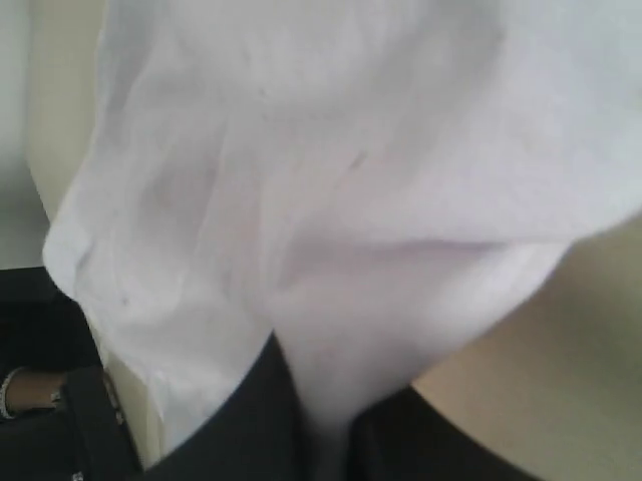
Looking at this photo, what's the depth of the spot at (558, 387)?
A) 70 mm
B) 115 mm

B

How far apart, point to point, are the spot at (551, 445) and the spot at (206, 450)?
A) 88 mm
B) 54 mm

A

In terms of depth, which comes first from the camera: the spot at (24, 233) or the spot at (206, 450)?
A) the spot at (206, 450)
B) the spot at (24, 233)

A

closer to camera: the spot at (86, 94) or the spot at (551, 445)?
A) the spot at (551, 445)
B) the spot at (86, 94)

A

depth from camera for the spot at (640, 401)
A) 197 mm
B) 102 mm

B

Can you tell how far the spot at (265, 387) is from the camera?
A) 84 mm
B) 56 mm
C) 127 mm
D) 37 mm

A

